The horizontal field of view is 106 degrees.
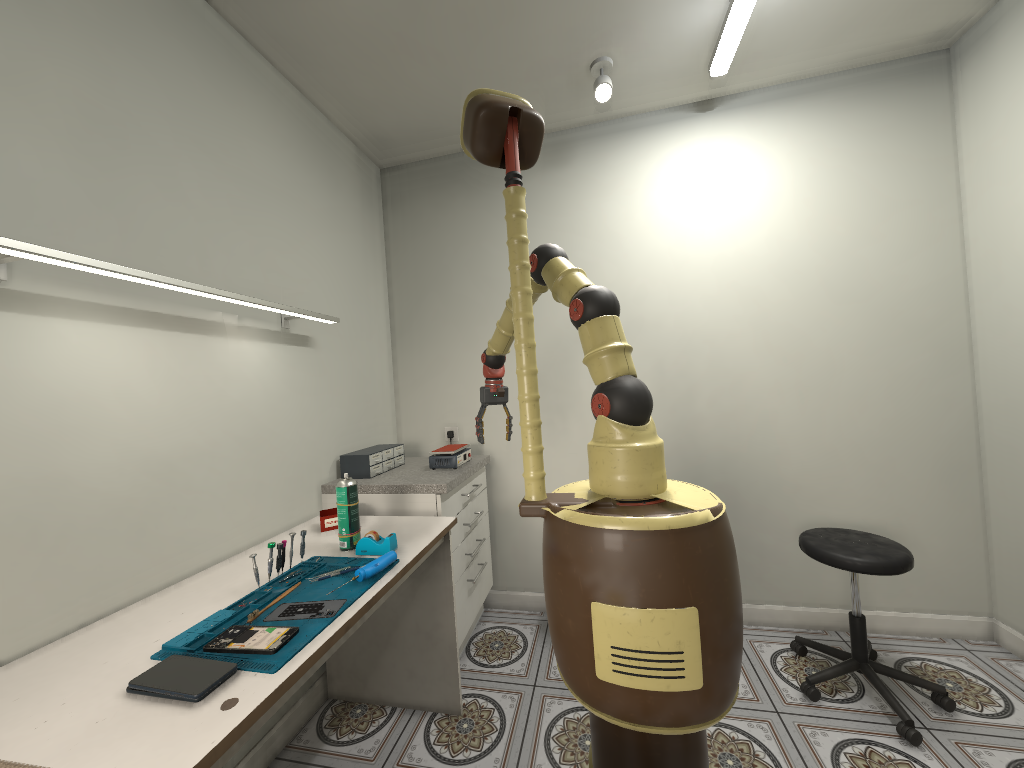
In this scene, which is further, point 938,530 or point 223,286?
point 938,530

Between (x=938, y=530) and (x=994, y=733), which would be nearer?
(x=994, y=733)

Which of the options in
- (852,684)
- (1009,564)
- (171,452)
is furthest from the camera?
(1009,564)

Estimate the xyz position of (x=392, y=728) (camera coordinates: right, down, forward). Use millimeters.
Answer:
(-444, 1280, 1435)

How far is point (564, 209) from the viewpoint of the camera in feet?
6.825

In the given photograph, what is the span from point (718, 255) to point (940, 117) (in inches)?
41.31

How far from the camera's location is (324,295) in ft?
5.813

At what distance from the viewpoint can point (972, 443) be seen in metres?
1.692

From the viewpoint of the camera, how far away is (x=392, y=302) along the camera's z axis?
231.2 cm

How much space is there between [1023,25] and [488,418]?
2626 mm

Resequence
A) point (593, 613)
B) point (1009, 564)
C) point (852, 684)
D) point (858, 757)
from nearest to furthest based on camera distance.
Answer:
point (593, 613) → point (858, 757) → point (852, 684) → point (1009, 564)

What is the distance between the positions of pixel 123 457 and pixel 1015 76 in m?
3.222

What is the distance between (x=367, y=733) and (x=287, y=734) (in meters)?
0.285

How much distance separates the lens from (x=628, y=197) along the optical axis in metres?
2.007

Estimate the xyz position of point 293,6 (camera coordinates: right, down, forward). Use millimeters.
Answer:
(-755, -1305, 1334)

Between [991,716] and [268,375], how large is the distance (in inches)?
110.74

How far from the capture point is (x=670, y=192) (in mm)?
1961

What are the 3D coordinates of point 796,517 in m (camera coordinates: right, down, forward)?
(1.360, 0.638, 1.845)

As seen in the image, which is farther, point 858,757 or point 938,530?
point 938,530

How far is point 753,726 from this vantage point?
4.415 feet

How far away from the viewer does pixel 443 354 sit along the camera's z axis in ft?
7.353

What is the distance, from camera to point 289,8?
1.340m

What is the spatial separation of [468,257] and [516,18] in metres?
1.033
